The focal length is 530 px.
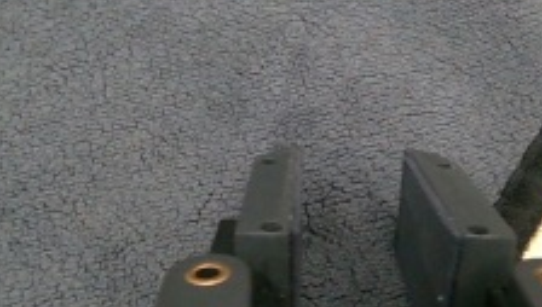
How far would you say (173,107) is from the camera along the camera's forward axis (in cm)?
12.2

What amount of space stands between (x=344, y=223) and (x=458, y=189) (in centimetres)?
2.5

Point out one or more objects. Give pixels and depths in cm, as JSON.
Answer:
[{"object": "towel", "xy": [39, 105], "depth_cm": 12.6}]

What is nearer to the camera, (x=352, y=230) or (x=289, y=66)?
(x=352, y=230)

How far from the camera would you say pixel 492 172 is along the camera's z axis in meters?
0.100

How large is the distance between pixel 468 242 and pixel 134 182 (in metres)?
0.067

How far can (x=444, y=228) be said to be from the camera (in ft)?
0.233

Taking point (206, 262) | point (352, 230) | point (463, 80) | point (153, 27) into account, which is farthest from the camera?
point (153, 27)

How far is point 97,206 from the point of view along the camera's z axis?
10.5 cm

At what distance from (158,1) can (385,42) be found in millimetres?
66

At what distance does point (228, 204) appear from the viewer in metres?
0.103

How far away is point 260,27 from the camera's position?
0.139 meters

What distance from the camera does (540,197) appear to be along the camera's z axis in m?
0.097

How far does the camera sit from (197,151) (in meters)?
0.113

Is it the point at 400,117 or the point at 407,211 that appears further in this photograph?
the point at 400,117

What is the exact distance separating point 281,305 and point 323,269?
0.072ft

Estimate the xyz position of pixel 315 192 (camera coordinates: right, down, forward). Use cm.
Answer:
(0.9, 0.8, 10.3)

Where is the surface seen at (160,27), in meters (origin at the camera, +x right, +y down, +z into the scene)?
(-0.029, -0.033, 0.143)
